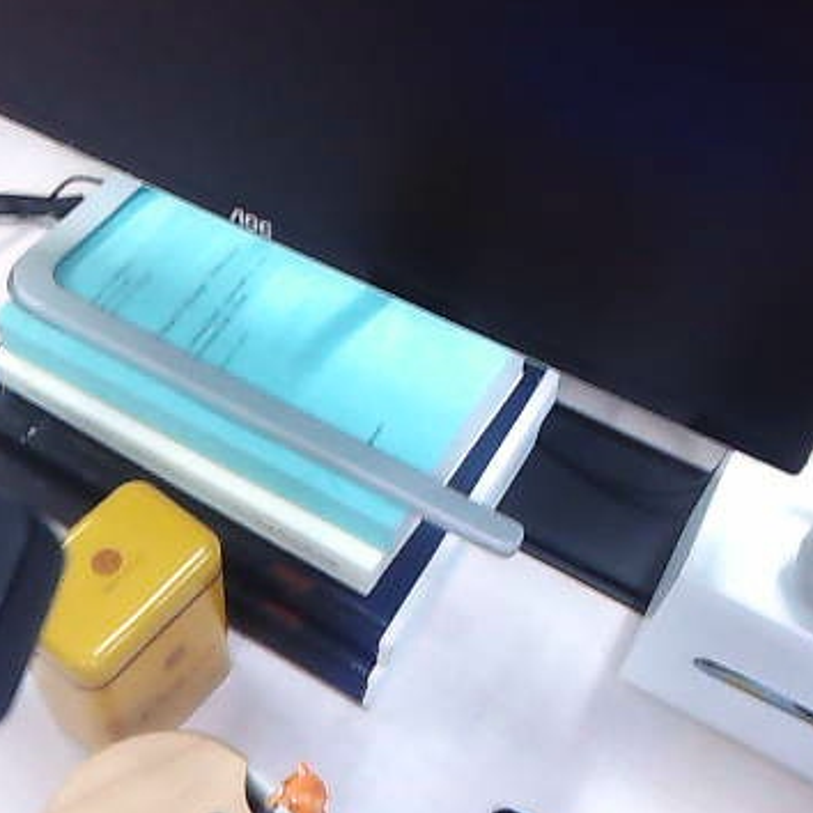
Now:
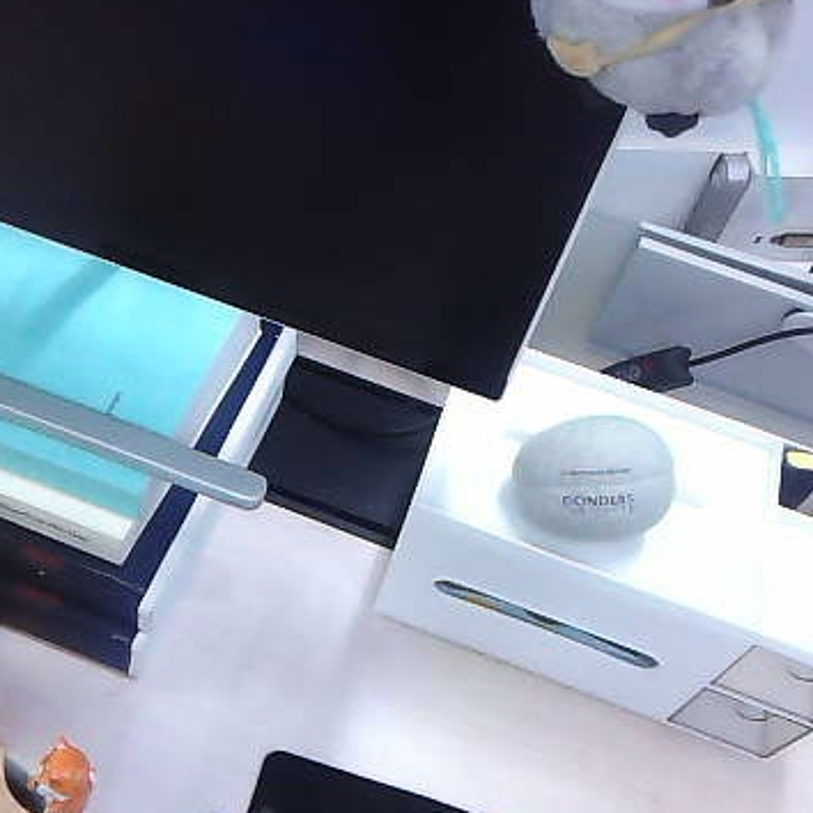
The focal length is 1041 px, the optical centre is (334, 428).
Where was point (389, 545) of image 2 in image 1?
[638, 609]
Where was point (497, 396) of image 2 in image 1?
[795, 470]
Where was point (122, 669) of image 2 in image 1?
[357, 699]
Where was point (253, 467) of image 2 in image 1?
[503, 511]
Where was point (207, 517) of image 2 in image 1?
[452, 558]
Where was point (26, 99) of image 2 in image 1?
[337, 136]
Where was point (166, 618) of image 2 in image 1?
[404, 655]
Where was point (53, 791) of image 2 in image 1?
out of view
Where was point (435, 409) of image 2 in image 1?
[701, 472]
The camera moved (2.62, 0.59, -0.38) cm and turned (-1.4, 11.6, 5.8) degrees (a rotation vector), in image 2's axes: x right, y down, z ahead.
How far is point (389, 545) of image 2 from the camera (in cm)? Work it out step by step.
Same point in image 1: (638, 609)
Lens distortion: small
Without the rotation = (638, 609) rotated by (1.4, -11.6, -5.8) degrees = (433, 557)
Shift in x = 433 − 389 = 44 px
Pixels from centre = 433 − 334 = 99 px
Depth = (focal length × move right − pixels from centre × move ahead) ÷ shift = (1041 × 2.62 − 99 × (-0.38)) ÷ 44 = (2727.42 − (-37.62)) ÷ 44 = 2765.04 ÷ 44 = 62.8 cm
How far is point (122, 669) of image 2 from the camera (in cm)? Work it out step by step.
Same point in image 1: (357, 699)
Lens distortion: small
Without the rotation = (357, 699) rotated by (1.4, -11.6, -5.8) degrees = (172, 682)
Shift in x = 172 − 122 = 50 px
Pixels from centre = 172 − 334 = -162 px
Depth = (focal length × move right − pixels from centre × move ahead) ÷ shift = (1041 × 2.62 − (-162) × (-0.38)) ÷ 50 = (2727.42 − 61.56) ÷ 50 = 2665.86 ÷ 50 = 53.3 cm
